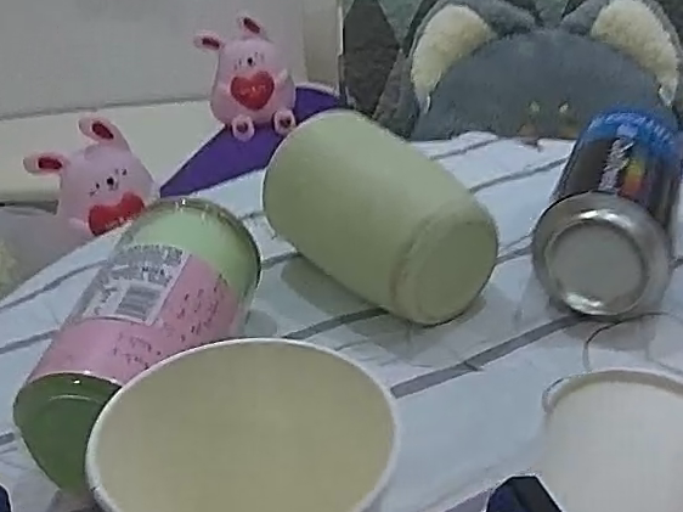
(1) Scanning the image from left to right, is the pale green cylinder at 362,202 passed before the white paper cup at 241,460?
Solution: no
(2) To pass between the pale green cylinder at 362,202 and the white paper cup without going around either, which side of the white paper cup should the fingers skim past, right or left?
Solution: right
(3) Were the two exactly the same model, which would appear bigger in this gripper's view, the pale green cylinder at 362,202 or the white paper cup?
Solution: the white paper cup
(4) Is the claim 'the pale green cylinder at 362,202 is nearer the camera than the white paper cup' true?
Solution: no
